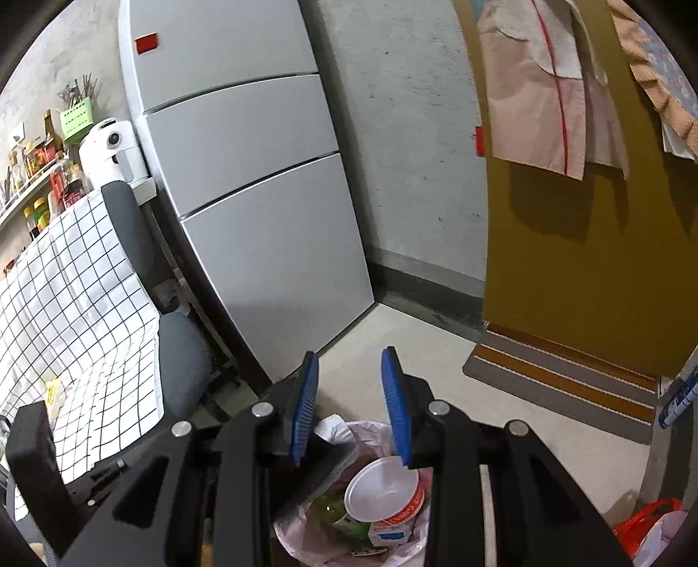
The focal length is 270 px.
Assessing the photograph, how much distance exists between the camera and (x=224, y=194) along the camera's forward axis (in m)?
0.553

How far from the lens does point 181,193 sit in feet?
1.574

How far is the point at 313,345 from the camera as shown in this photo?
2.960ft

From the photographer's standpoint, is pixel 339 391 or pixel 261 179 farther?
pixel 339 391

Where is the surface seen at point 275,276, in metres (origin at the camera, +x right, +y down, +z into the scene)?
(-0.199, -0.049, 0.721)

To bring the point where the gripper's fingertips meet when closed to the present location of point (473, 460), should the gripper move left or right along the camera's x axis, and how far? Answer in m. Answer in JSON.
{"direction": "right", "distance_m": 0.031}

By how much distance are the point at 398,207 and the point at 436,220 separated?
0.457 ft

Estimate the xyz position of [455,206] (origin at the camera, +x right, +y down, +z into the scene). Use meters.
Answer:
(0.304, -0.248, 0.688)

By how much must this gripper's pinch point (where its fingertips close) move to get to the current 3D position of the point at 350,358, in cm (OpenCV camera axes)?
(0.9, 18.1, 76.8)

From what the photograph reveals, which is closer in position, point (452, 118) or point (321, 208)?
point (452, 118)

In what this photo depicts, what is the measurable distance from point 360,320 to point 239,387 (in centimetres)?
52.6

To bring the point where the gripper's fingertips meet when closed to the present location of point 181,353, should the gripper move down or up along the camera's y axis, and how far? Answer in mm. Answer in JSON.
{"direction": "down", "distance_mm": 54}

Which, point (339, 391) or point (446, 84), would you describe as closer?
point (446, 84)

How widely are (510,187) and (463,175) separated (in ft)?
0.544

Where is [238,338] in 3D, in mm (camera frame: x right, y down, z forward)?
(-314, 125, 721)

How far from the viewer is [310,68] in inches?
22.17

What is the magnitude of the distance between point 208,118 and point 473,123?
622mm

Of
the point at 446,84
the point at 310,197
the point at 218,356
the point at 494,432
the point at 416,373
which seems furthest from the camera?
the point at 218,356

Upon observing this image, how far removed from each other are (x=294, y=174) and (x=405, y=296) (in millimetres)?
638

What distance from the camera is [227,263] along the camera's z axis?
609mm

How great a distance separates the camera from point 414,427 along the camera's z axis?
7.0cm

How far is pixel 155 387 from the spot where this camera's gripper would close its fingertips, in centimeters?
33.2

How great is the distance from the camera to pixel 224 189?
54.6 centimetres

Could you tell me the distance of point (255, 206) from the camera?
0.615 meters

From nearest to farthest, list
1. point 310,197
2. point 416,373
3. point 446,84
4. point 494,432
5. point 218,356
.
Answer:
point 494,432
point 446,84
point 310,197
point 416,373
point 218,356

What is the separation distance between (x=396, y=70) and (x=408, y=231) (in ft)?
1.723

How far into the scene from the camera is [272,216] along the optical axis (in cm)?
65.7
